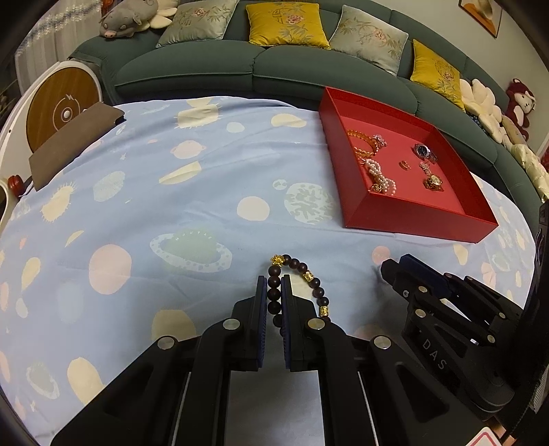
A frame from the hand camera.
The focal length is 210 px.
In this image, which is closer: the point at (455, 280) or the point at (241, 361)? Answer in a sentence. Comparing the point at (455, 280) and the point at (241, 361), the smaller distance from the camera belongs to the point at (241, 361).
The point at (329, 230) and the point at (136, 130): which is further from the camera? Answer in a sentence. Between the point at (329, 230) and the point at (136, 130), the object deeper in the scene is the point at (136, 130).
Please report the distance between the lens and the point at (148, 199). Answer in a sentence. The camera's distance to the point at (148, 199) comes out to 0.178 metres.
